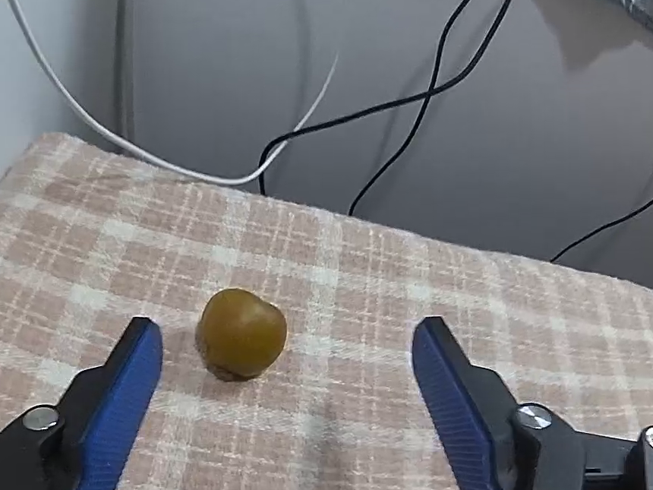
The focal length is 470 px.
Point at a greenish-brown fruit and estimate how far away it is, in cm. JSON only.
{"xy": [244, 330], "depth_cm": 16.4}
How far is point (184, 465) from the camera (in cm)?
14.4
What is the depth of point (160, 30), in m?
0.34
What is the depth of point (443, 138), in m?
0.39
